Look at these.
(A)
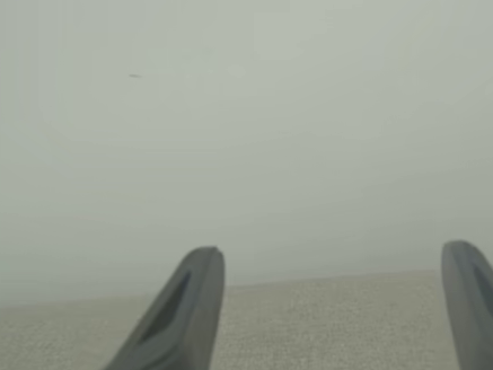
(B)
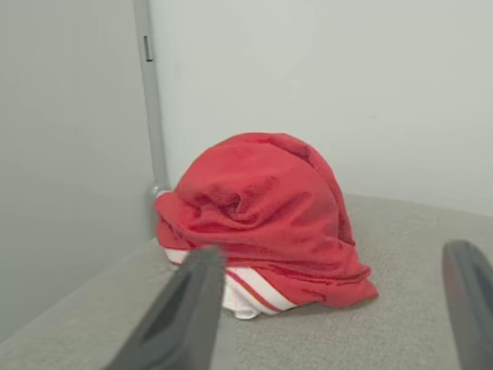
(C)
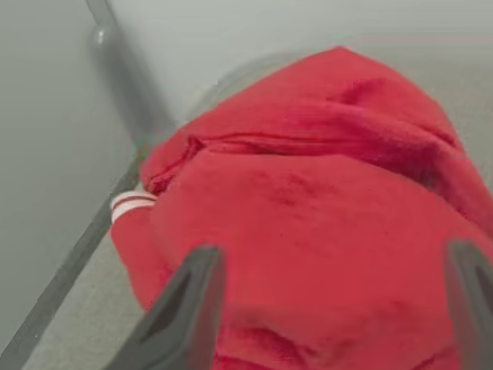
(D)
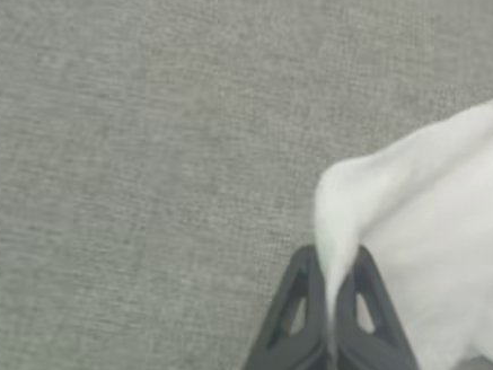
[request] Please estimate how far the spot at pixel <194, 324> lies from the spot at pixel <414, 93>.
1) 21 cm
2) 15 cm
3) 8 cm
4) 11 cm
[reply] 4
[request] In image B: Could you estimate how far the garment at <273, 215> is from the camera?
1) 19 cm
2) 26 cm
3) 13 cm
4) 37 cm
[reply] 4
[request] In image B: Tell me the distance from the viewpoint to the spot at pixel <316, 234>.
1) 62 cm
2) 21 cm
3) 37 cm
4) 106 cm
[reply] 3
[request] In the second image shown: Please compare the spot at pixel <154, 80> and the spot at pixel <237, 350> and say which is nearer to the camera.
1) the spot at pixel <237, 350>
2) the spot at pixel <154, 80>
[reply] 1
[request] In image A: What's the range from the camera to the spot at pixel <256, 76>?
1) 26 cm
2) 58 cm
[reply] 2
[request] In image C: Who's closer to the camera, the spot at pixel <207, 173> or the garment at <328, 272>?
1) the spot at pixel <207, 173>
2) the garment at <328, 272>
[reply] 2
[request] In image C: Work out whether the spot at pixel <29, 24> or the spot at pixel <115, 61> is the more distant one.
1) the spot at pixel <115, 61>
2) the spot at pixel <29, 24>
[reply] 1
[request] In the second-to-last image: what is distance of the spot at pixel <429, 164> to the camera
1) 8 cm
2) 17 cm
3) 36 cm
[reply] 2
